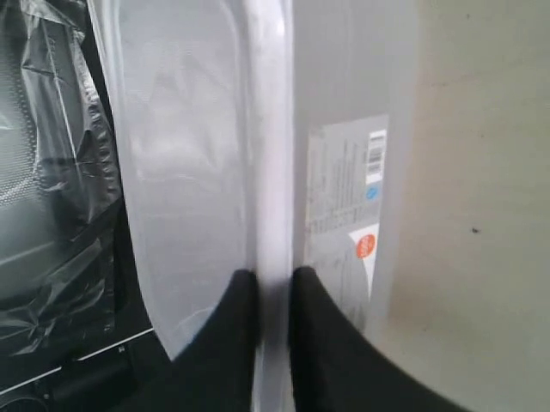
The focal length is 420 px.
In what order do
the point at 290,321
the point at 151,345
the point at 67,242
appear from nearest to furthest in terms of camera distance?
the point at 290,321 → the point at 67,242 → the point at 151,345

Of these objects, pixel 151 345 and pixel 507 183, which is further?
pixel 151 345

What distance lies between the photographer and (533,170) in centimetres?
11.7

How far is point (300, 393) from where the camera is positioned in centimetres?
10.5

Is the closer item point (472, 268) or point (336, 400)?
point (336, 400)

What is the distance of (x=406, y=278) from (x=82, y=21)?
1.149 feet

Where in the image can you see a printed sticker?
(348,197)

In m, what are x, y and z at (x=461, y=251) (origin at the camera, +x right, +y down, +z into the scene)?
(0.061, 0.021, 0.140)

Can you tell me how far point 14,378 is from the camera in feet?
1.158

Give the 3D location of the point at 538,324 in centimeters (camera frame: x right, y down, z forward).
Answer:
(7.7, 4.0, 12.4)

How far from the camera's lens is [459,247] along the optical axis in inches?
5.52

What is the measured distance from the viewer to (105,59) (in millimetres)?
372

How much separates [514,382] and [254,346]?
0.089m

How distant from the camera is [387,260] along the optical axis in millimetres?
168

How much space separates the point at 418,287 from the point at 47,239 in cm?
31.7

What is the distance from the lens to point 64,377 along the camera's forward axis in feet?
1.471

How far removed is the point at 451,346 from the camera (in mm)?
151

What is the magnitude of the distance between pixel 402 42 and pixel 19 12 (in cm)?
33.7
